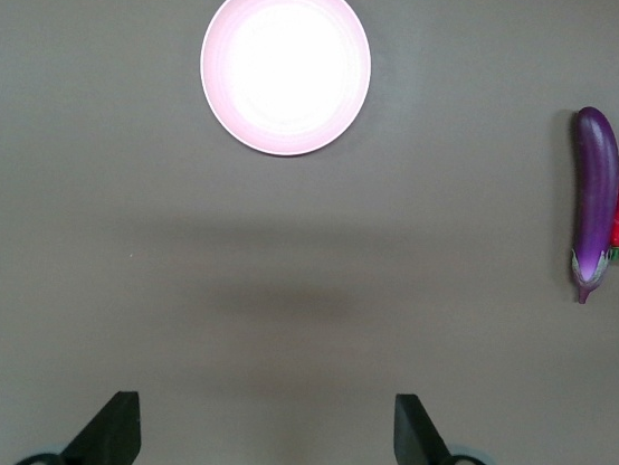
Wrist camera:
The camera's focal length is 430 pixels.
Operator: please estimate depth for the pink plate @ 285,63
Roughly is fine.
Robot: 0.51 metres
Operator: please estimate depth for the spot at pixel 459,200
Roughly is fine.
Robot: 0.56 metres
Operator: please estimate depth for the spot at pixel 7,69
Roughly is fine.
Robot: 0.52 metres
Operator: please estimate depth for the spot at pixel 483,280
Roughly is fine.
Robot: 0.58 metres
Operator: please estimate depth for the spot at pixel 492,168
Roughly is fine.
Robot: 0.55 metres
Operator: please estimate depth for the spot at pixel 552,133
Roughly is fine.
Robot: 0.55 metres
